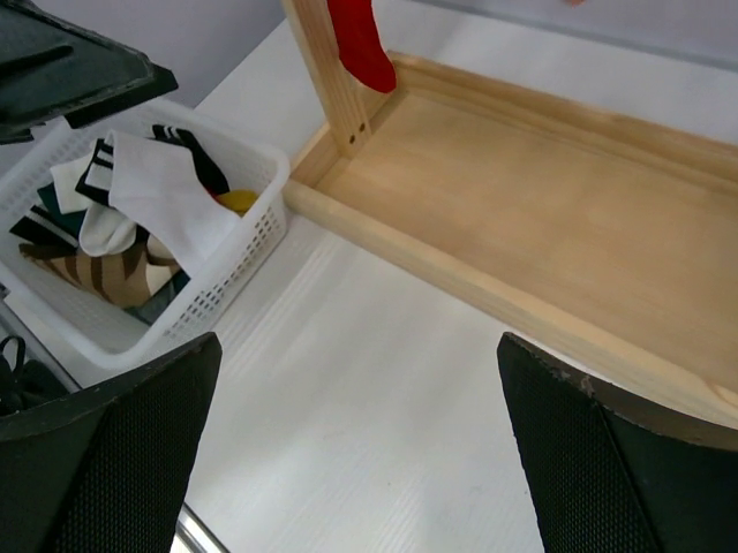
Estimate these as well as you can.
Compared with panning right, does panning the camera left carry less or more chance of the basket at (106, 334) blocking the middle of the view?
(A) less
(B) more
(B) more
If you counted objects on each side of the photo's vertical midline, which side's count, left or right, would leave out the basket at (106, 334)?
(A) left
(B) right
(B) right
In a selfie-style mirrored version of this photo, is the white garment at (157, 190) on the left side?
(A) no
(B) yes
(A) no
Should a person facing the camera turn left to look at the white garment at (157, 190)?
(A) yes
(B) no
(B) no
